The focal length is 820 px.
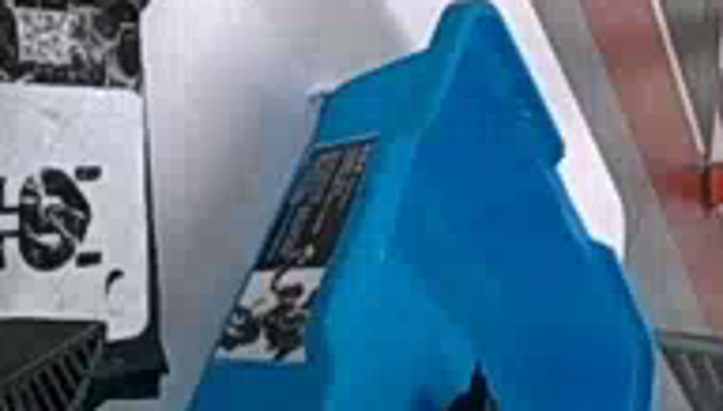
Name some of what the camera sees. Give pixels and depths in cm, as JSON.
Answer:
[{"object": "black packet", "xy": [43, 171], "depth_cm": 20.6}]

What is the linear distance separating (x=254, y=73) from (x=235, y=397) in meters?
0.12

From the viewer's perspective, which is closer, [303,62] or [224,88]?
[224,88]

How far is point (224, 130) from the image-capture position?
0.30 metres

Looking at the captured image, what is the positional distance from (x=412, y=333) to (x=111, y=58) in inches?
9.53

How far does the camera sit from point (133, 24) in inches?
8.93

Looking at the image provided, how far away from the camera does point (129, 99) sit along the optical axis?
0.23 m

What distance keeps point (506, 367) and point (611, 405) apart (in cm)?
6.8

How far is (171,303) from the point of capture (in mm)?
285

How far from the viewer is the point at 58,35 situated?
209mm

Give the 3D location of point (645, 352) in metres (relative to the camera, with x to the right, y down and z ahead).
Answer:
(0.181, 0.092, 0.523)

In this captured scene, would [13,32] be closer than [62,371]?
No

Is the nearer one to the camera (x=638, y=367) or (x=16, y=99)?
(x=16, y=99)

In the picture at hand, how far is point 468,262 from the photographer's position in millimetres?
454

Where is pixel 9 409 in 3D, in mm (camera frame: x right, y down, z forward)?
(-55, 32, 134)

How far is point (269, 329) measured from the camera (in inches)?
10.63

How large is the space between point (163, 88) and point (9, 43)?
0.08 m

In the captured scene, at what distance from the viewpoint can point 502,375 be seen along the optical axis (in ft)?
1.71
